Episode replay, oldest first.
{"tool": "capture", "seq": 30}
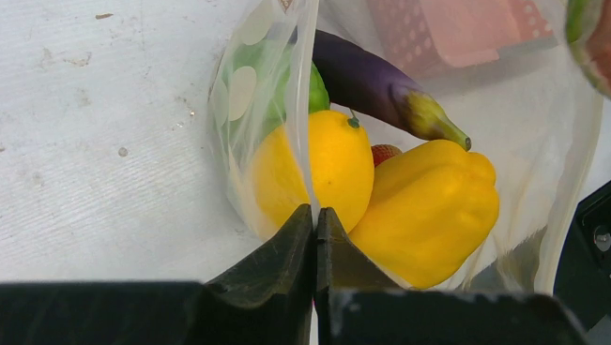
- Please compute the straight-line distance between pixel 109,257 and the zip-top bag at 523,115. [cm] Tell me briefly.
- roughly 44.1 cm
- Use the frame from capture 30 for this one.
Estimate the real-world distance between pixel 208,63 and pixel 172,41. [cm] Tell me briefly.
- Estimated: 3.3 cm.
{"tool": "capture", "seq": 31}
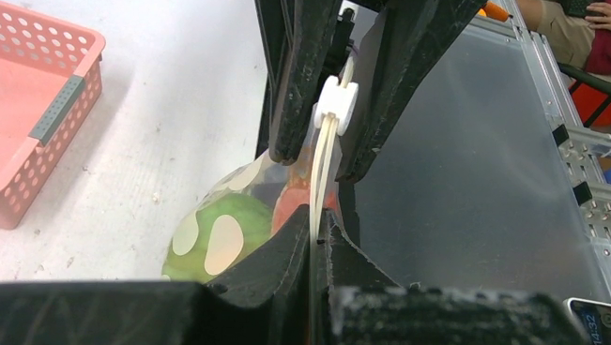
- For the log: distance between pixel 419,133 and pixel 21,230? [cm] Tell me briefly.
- The distance is about 49.9 cm.
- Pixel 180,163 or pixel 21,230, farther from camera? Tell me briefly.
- Farther: pixel 180,163
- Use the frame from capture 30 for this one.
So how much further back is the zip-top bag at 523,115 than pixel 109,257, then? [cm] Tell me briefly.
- Looks like 14.5 cm.
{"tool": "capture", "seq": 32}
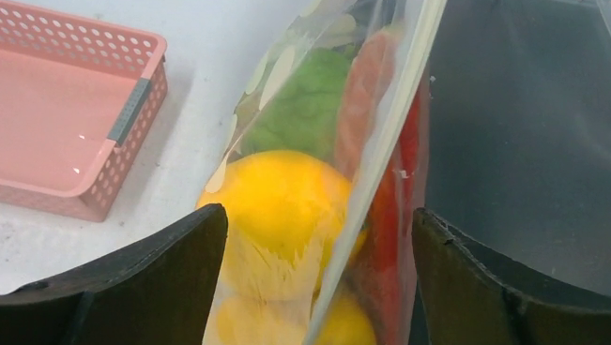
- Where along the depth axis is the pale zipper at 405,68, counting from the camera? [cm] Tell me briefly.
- Close to 8.4 cm.
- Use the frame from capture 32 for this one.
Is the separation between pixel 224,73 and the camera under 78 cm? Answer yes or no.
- yes
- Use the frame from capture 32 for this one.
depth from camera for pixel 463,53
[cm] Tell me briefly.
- 61.7 cm from the camera.
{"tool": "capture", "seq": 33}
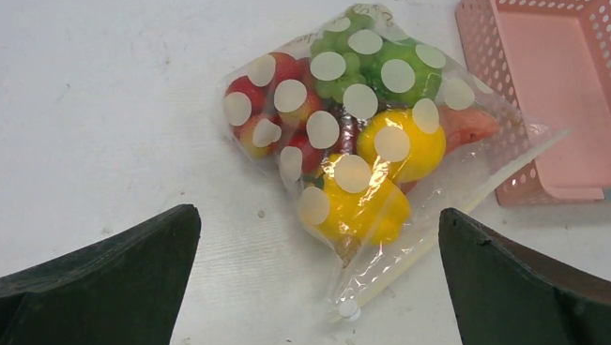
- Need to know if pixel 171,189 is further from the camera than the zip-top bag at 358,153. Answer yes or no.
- yes
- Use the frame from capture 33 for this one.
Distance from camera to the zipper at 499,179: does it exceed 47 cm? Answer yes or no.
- no
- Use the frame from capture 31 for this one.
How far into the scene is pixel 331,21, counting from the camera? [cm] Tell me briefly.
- The camera is 11.6 cm from pixel 331,21.
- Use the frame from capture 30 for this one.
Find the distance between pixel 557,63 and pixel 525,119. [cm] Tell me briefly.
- 9.8 cm or so.
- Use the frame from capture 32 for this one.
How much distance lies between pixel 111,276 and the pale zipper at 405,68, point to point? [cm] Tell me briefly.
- About 7.4 cm, straight-line.
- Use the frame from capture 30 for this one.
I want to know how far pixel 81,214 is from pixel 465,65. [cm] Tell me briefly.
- That's roughly 32.0 cm.
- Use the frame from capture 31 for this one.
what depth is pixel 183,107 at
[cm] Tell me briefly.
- That's 52.0 cm.
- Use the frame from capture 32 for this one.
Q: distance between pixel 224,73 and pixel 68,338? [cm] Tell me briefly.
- Approximately 51.8 cm.
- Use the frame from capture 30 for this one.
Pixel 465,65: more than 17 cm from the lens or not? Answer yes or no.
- yes
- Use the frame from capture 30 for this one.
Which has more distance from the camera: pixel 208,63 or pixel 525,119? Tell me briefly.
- Farther: pixel 525,119
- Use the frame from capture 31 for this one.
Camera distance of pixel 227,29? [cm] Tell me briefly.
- Close to 61.3 cm.
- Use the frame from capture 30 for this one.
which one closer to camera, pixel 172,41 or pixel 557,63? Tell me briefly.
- Pixel 172,41.
